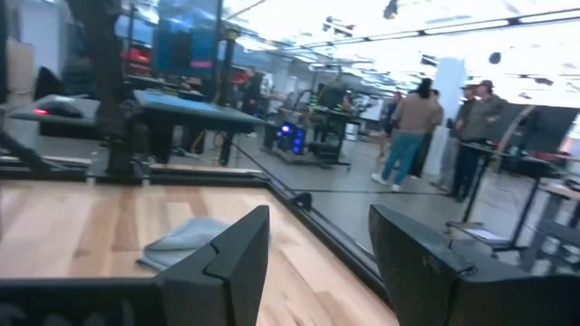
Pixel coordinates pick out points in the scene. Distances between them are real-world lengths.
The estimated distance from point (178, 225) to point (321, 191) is 3.34 metres.
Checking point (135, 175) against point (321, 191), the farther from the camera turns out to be point (321, 191).
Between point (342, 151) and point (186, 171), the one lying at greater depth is point (342, 151).
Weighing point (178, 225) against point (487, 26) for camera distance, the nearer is point (178, 225).
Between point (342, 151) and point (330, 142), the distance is 0.79 metres.
